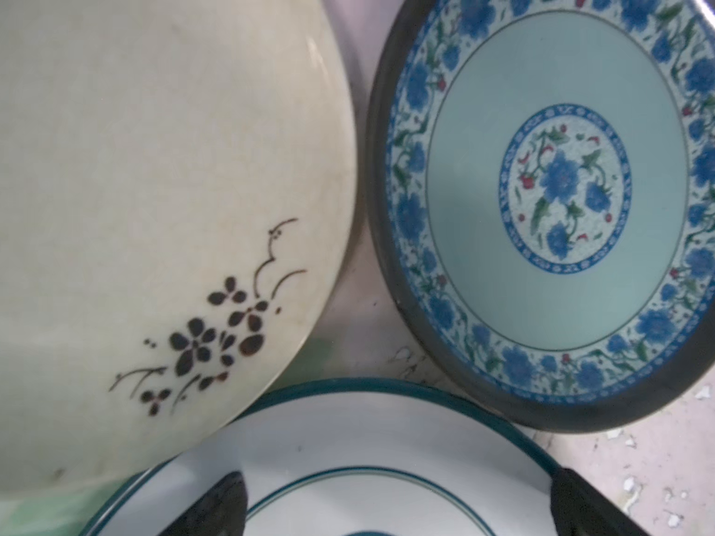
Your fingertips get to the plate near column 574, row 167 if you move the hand 2.5 in right, 3.0 in up and 2.3 in forward.
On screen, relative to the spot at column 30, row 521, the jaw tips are higher.
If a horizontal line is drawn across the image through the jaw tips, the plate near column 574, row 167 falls above it.
